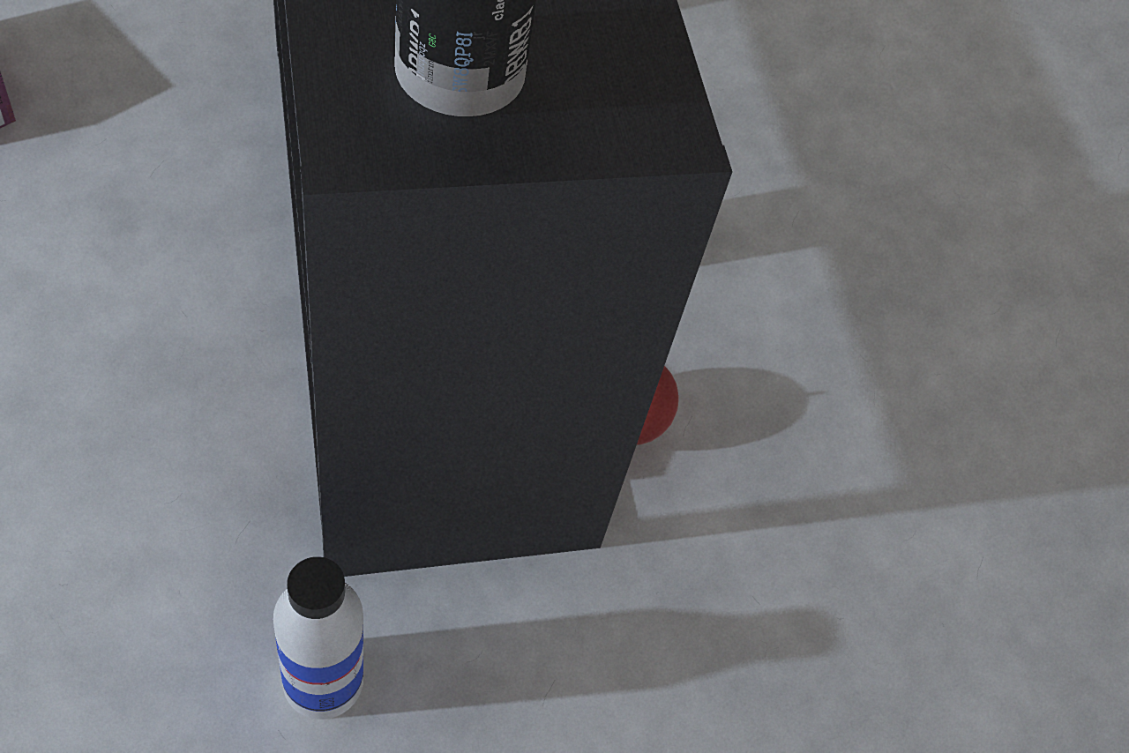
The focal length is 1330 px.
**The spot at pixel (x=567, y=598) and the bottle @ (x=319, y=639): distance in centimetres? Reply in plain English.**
Straight-line distance, the spot at pixel (x=567, y=598) to the bottle @ (x=319, y=639): 20.8 cm.

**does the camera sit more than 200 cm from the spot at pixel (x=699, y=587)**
No.

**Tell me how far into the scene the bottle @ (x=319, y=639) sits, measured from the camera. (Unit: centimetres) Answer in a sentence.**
Relative to the camera, the bottle @ (x=319, y=639) sits at a depth of 71.5 cm.

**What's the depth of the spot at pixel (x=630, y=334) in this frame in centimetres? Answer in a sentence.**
The distance from the camera to the spot at pixel (x=630, y=334) is 67.3 cm.

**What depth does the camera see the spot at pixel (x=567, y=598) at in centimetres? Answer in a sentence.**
The distance between the camera and the spot at pixel (x=567, y=598) comes out to 87.4 cm.

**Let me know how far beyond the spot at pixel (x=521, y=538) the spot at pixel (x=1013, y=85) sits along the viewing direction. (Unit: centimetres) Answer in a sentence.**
The camera's distance to the spot at pixel (x=1013, y=85) is greater than its distance to the spot at pixel (x=521, y=538) by 33.3 cm.

